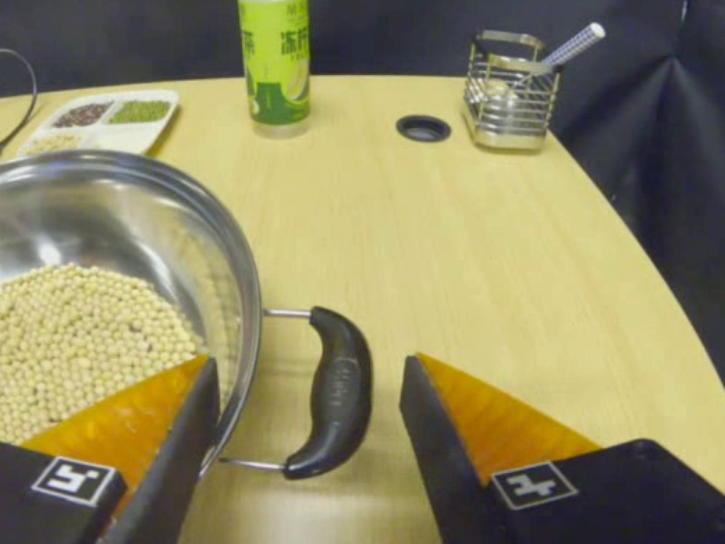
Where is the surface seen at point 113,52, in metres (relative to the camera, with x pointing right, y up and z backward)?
(-0.375, 0.365, -0.518)

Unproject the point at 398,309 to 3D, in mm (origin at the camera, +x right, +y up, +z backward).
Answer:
(22, -26, -267)

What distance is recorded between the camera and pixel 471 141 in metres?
0.418

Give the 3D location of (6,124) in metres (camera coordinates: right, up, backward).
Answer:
(-0.434, 0.184, -0.388)

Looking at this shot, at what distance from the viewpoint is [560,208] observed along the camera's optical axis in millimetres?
345

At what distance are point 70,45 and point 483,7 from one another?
2.140 feet

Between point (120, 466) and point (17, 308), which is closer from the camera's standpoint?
point (120, 466)

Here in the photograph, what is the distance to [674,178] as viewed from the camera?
0.692 metres

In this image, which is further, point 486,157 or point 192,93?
point 192,93

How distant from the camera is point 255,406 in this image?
214mm

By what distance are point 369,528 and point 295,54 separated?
1.287 ft

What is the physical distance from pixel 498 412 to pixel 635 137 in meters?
0.877

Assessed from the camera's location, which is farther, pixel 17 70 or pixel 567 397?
pixel 17 70

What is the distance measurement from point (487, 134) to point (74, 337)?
1.270 ft

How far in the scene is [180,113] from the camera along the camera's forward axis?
16.78 inches

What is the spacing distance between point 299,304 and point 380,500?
13.8 centimetres

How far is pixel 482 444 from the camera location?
3.97 inches

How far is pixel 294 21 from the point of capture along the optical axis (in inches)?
12.47

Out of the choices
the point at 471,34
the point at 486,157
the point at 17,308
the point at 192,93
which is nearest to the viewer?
the point at 17,308

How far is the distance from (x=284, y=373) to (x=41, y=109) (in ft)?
1.635

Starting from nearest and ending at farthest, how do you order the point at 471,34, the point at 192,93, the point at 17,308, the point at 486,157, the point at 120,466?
the point at 120,466 < the point at 17,308 < the point at 486,157 < the point at 192,93 < the point at 471,34

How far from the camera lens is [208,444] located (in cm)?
12.5

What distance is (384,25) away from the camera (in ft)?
1.851
